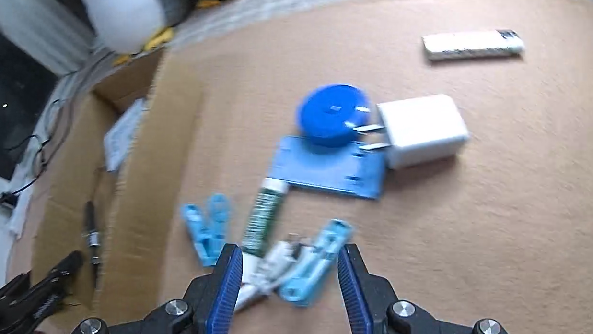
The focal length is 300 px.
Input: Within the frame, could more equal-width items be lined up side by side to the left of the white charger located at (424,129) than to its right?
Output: yes
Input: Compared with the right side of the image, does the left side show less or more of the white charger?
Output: less
